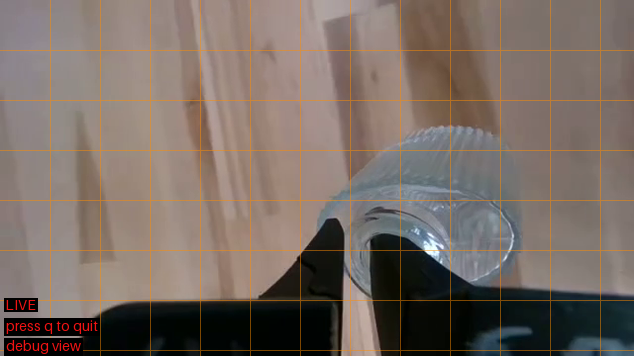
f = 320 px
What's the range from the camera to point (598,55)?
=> About 0.167 m
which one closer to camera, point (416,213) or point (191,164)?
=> Point (416,213)
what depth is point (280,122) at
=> About 0.206 m
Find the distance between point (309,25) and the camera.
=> About 0.200 m
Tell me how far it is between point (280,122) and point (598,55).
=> About 0.178 m
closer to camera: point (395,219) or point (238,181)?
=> Point (395,219)
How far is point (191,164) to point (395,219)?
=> About 0.165 m
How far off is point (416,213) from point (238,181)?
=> About 0.139 m
